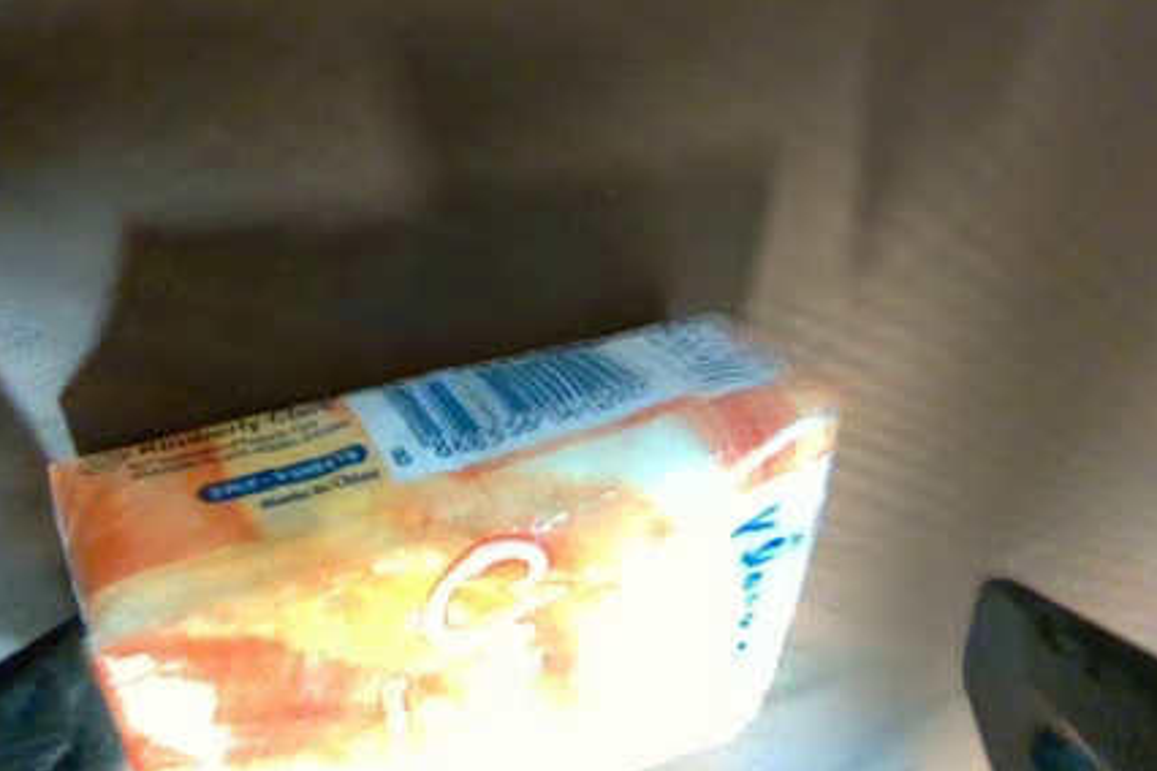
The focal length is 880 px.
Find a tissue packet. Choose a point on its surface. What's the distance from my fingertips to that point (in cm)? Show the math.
Where the fingertips would meet: at (525, 672), depth ~ 9.5 cm
Tissue packet: at (441, 579), depth ~ 7.7 cm
Forward = object depth - fingertip depth = 7.7 - 9.5 = -1.8 cm
Right of the fingertips ~ -0.7 cm
Down from the fingertips ~ -1.5 cm
Straight-line distance = sqrt(forward**2 + right**2 + down**2) = sqrt((-1.8)**2 + (-0.7)**2 + (-1.5)**2) = 2.4 cm
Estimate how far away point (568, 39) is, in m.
0.09
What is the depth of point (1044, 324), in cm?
16.8
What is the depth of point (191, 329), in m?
0.09
